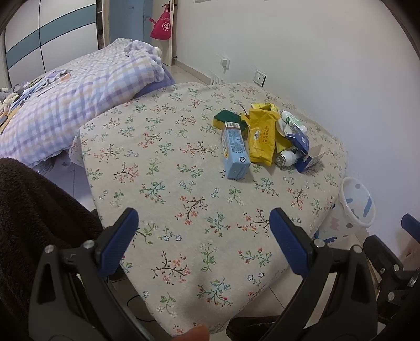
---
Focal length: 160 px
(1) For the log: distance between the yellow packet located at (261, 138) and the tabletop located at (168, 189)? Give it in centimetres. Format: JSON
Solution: {"answer_cm": 21.6}
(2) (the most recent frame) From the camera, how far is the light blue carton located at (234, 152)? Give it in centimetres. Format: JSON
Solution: {"answer_cm": 28.4}
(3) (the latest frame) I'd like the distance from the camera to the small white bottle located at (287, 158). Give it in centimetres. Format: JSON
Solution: {"answer_cm": 31.6}
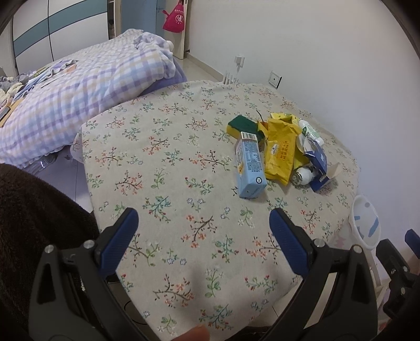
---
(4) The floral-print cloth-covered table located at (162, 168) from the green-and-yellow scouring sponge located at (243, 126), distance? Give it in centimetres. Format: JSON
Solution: {"answer_cm": 20.1}
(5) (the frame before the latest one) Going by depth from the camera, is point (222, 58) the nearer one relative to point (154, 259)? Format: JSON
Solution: {"answer": false}
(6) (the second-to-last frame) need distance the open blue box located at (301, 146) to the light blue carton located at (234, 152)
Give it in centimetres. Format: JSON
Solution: {"answer_cm": 15.5}
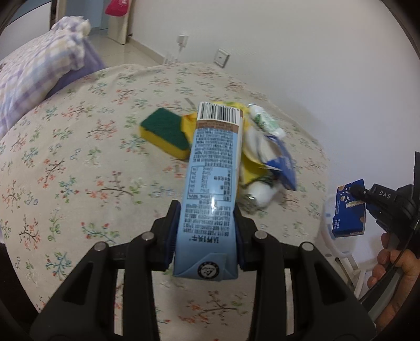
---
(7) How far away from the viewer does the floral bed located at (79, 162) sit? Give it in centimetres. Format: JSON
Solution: {"answer_cm": 19.0}
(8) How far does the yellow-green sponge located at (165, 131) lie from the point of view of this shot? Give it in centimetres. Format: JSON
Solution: {"answer_cm": 22.9}
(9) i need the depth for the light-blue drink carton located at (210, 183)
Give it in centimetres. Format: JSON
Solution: {"answer_cm": 8.9}
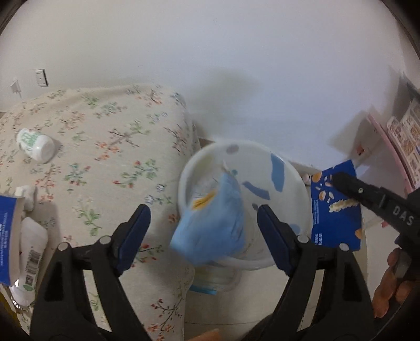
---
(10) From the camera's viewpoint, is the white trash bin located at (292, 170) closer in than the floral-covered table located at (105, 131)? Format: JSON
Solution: {"answer": false}
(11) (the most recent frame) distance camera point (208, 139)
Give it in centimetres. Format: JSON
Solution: {"answer_cm": 55.4}
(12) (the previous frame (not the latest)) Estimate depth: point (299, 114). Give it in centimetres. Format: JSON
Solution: {"answer_cm": 56.2}
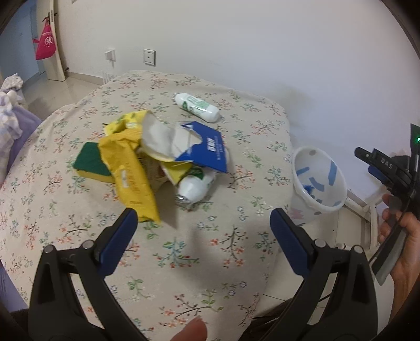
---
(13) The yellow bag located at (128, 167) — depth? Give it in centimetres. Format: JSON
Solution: {"answer_cm": 17.3}
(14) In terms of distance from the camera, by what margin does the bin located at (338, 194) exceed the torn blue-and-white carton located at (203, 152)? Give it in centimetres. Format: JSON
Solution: {"answer_cm": 10.8}
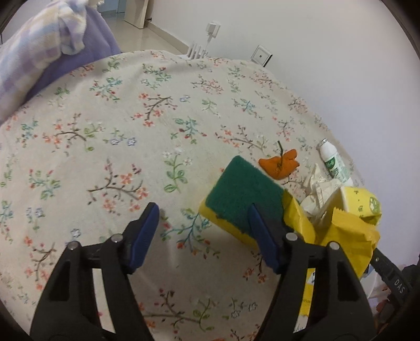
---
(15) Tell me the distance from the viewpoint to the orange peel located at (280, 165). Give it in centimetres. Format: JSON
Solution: {"answer_cm": 18.1}
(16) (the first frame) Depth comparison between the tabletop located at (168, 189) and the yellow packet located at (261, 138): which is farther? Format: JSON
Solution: {"answer": "yellow packet"}
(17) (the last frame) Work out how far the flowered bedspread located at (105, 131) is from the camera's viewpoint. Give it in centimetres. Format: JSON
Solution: {"answer_cm": 14.3}
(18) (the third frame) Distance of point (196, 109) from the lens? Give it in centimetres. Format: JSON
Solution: {"answer_cm": 33.4}
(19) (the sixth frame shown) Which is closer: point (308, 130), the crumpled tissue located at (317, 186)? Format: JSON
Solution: {"answer": "crumpled tissue located at (317, 186)"}
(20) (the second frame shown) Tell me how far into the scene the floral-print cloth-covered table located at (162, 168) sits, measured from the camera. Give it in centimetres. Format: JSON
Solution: {"answer_cm": 30.0}
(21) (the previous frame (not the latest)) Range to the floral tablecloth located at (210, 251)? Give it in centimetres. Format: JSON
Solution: {"answer_cm": 18.8}
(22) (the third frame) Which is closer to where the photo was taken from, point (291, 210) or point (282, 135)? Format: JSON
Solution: {"answer": "point (291, 210)"}
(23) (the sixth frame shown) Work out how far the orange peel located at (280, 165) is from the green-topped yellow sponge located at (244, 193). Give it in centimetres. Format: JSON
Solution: {"answer_cm": 8.7}
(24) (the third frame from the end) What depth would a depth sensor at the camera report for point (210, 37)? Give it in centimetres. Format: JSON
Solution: {"answer_cm": 29.3}
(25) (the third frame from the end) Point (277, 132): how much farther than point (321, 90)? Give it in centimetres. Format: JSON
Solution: {"answer_cm": 15.3}
